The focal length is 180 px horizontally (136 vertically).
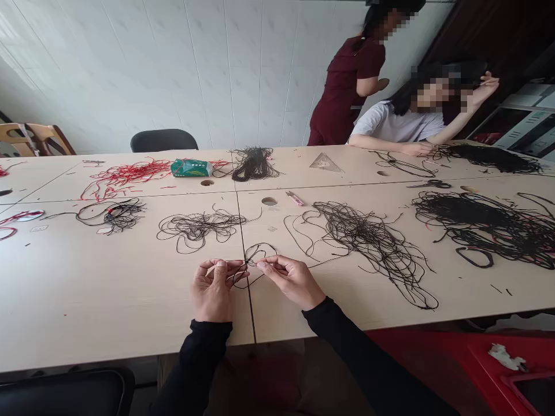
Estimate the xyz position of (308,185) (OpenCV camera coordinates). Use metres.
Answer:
(0.107, -0.109, 0.686)

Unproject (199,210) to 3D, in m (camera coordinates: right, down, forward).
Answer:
(-0.234, 0.009, 0.517)

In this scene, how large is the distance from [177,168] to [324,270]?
65.0 centimetres

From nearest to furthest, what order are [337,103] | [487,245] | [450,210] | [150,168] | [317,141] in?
1. [487,245]
2. [450,210]
3. [150,168]
4. [337,103]
5. [317,141]

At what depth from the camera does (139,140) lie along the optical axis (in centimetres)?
116.2

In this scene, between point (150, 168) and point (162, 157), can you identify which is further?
point (162, 157)

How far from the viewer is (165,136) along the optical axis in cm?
119.7

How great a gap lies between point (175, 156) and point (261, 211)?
67.3cm

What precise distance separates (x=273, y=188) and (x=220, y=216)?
0.802 ft

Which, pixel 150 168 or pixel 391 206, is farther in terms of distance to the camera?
pixel 150 168

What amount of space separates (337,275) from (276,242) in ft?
0.49

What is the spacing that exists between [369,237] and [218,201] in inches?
17.19

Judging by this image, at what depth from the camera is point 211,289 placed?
27.0 cm

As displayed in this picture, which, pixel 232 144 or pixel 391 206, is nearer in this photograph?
pixel 391 206

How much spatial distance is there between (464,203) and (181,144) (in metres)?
1.52

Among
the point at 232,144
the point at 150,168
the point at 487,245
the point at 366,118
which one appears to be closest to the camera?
the point at 487,245

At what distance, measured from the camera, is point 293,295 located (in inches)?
11.40

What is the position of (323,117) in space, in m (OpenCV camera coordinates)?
(0.327, -0.895, 1.430)

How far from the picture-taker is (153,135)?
1.17 meters

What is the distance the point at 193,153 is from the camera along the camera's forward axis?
2.987ft

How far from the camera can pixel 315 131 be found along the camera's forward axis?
5.308ft

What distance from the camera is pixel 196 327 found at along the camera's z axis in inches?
9.21

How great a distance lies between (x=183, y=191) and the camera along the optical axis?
601 millimetres
